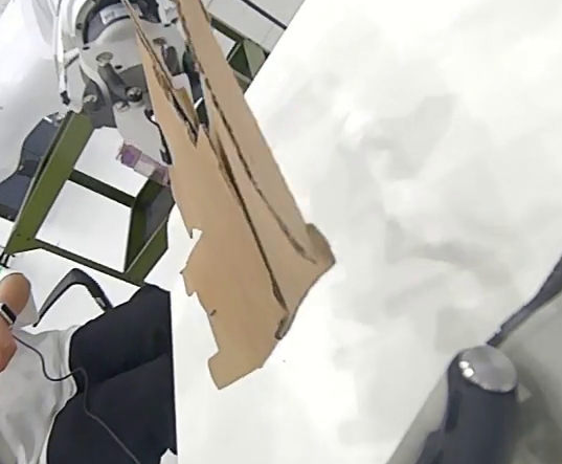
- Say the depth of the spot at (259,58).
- 1056 millimetres
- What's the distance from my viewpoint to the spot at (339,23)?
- 539 millimetres
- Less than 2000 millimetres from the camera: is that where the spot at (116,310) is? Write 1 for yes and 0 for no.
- 1
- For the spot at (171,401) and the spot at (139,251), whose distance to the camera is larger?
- the spot at (139,251)
